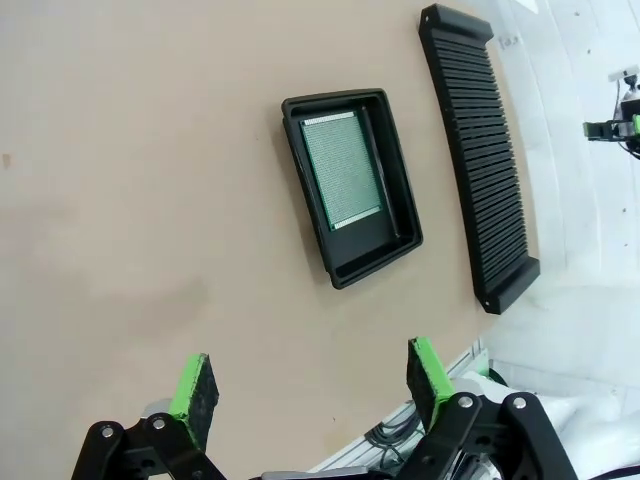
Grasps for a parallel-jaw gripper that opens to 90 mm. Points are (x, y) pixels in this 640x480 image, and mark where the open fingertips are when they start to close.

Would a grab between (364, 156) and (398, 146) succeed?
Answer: Yes

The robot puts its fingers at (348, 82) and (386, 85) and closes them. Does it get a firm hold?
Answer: No

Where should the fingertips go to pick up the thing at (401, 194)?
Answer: [[262, 164], [310, 155]]

